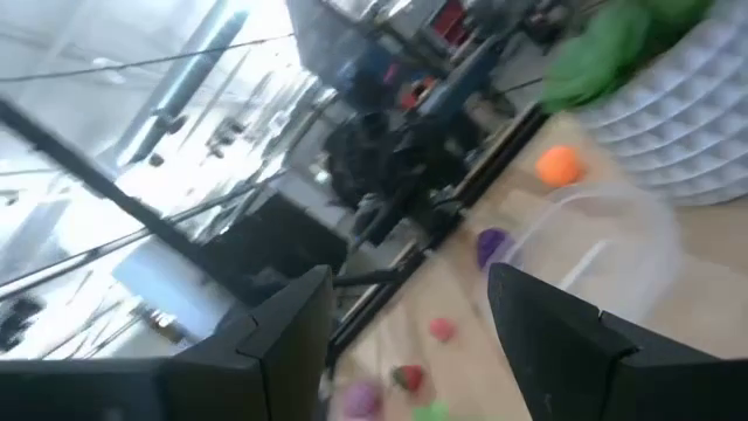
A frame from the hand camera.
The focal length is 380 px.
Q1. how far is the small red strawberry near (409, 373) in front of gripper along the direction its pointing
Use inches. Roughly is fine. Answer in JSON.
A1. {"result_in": 11}

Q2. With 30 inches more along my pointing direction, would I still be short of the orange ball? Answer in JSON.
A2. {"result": false}

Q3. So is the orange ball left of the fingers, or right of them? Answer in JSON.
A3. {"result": "right"}

